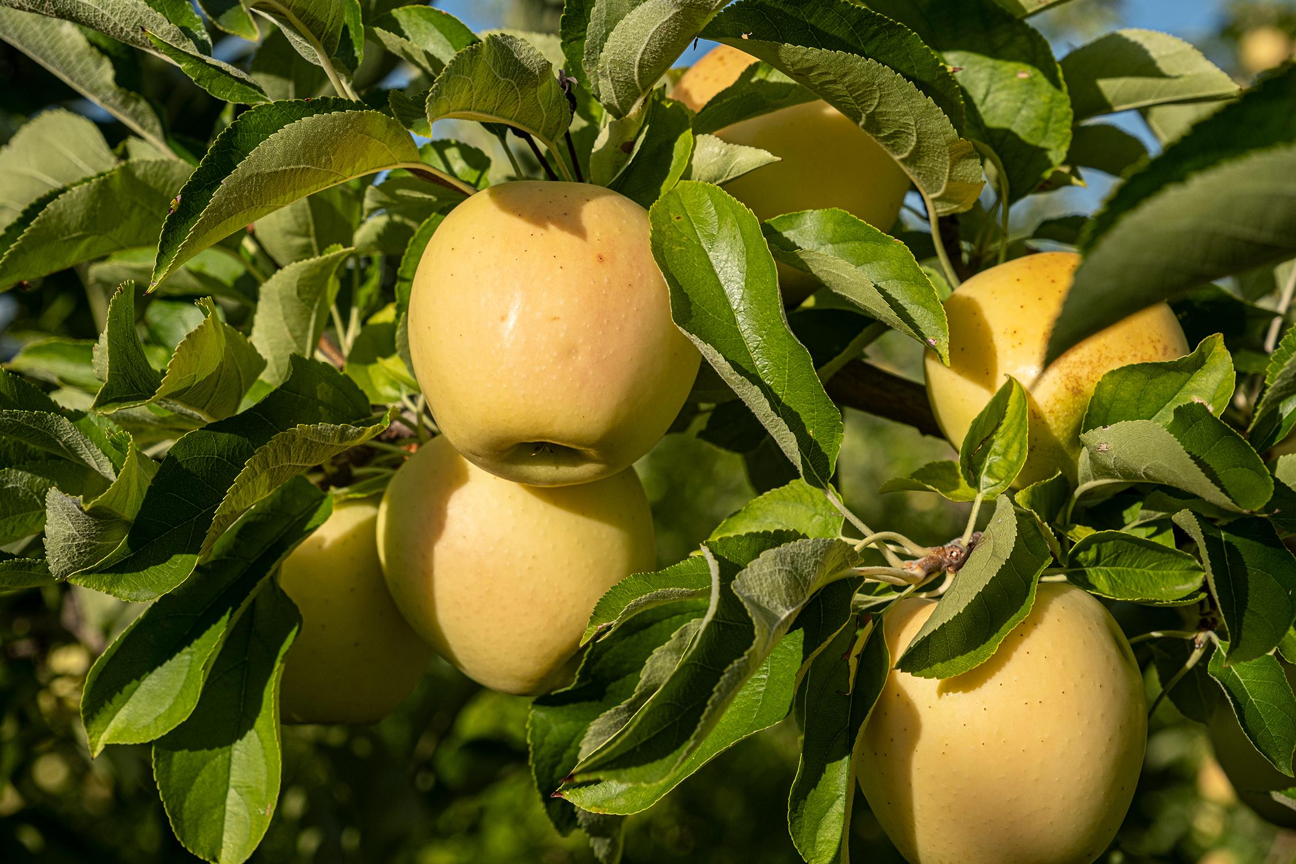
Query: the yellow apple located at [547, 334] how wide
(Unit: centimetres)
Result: 8 cm
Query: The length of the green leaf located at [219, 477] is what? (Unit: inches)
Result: 3 in
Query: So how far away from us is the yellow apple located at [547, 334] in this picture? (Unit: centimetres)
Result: 37 cm
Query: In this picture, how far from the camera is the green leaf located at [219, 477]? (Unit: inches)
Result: 15 in
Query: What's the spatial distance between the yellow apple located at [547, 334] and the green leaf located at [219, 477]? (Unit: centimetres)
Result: 9 cm
